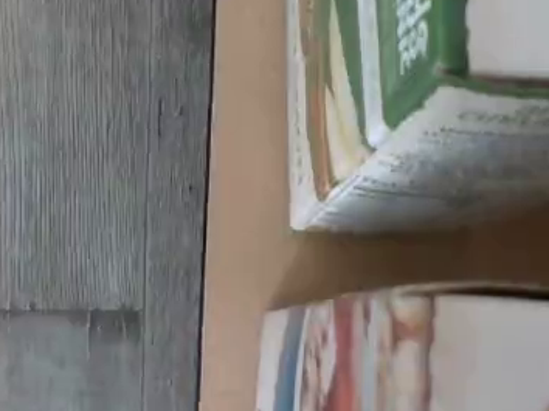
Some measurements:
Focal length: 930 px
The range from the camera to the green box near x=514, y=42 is 12.8 centimetres.
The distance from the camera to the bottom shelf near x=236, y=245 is 32.6 centimetres.
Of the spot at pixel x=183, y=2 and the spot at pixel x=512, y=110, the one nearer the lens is the spot at pixel x=512, y=110.
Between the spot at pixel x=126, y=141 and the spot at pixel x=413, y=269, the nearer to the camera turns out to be the spot at pixel x=413, y=269.
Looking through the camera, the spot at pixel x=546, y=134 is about 15.5 centimetres away.
